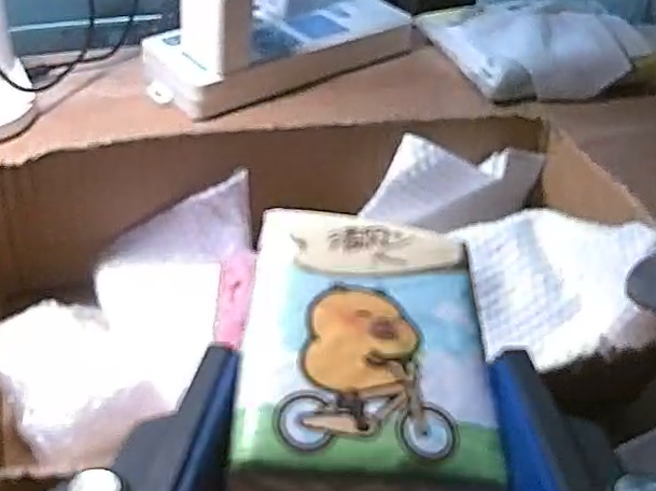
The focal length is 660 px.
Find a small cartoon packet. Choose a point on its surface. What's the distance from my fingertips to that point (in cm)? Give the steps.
Where the fingertips would meet: at (359, 372), depth ≈ 13.1 cm
Small cartoon packet: at (363, 397), depth ≈ 10.5 cm
Ahead = object depth − fingertip depth = 10.5 − 13.1 = -2.6 cm
Right of the fingertips ≈ 0.1 cm
Down from the fingertips ≈ -0.3 cm
Total distance = √(ahead² + right² + down²) = √((-2.6)² + 0.1² + (-0.3)²) = 2.6 cm
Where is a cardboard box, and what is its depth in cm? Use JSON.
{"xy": [22, 232], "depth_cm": 23.9}
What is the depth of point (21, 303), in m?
0.249
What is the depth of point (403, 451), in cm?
9.9
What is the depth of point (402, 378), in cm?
10.9
